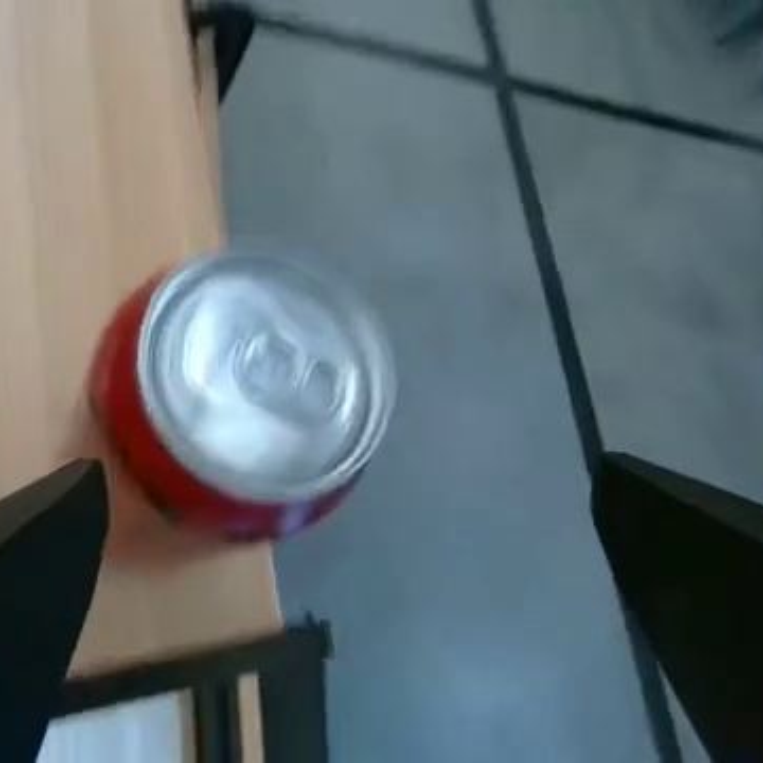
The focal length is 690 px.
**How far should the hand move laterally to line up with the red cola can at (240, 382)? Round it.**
left 2 centimetres

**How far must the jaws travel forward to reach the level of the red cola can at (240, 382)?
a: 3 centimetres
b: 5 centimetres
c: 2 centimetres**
a: 3 centimetres

